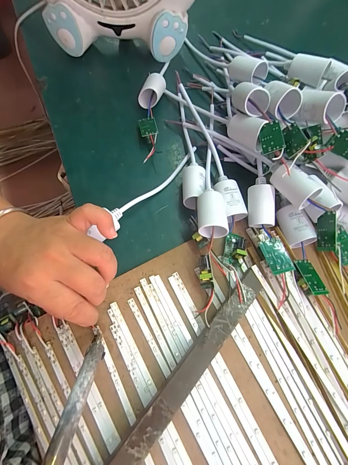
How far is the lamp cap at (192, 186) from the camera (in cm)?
27.5
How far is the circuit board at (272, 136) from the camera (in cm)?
23.5
